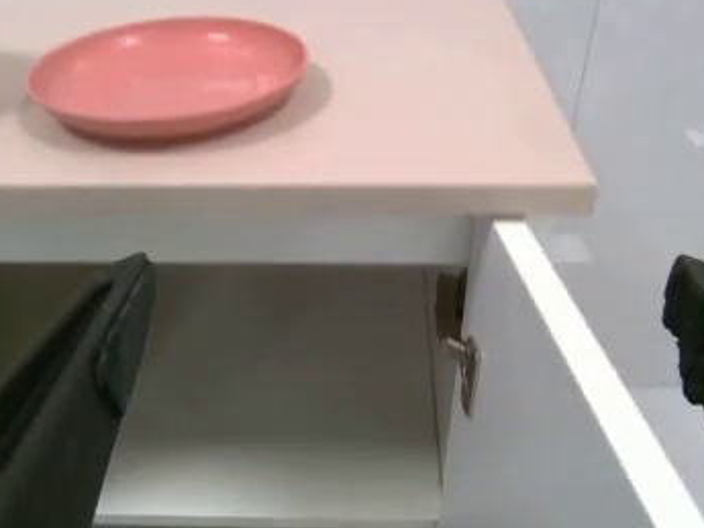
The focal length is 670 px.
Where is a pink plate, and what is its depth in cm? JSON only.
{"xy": [170, 78], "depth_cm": 43.8}
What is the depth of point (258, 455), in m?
0.634
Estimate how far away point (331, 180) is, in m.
0.325
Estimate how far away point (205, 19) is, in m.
0.471
